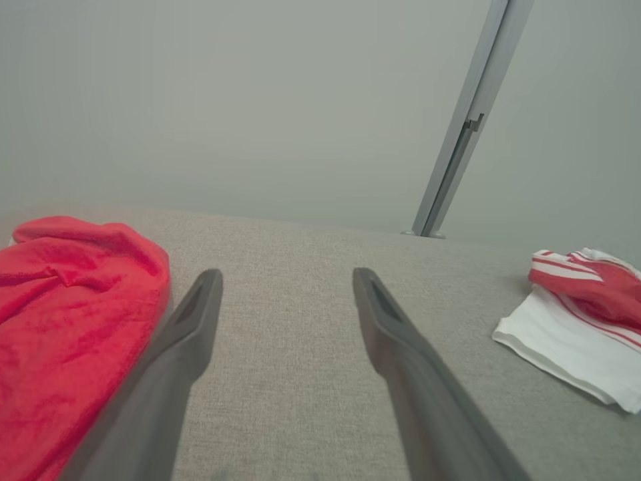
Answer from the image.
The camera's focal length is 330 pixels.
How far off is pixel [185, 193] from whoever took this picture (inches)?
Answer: Looks like 25.8 in.
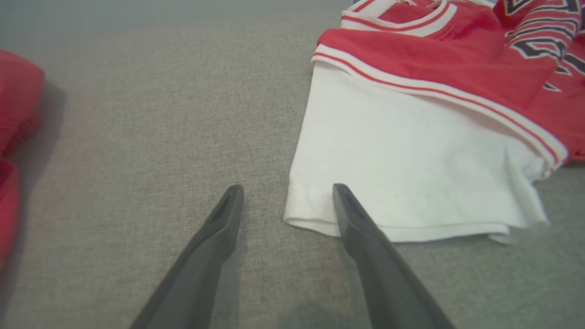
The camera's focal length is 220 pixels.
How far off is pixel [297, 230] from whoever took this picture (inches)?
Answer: Looks like 4.0 in.
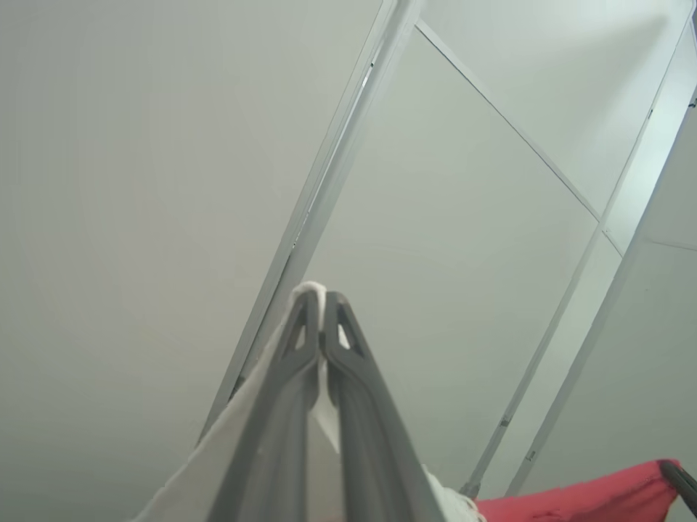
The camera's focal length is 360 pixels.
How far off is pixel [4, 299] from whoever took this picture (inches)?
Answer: Looks like 16.4 in.
